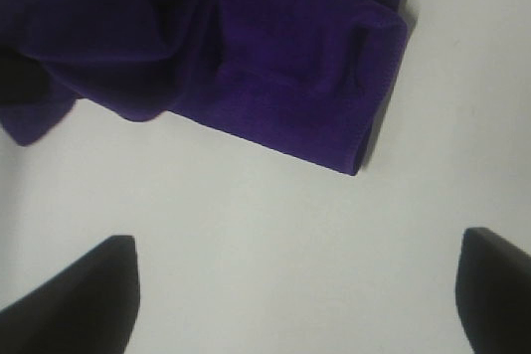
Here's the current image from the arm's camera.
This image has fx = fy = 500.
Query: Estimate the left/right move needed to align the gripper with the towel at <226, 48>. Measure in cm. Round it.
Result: Maybe 4 cm to the left.
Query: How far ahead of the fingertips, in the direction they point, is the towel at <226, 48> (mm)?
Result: About 218 mm along the axis.
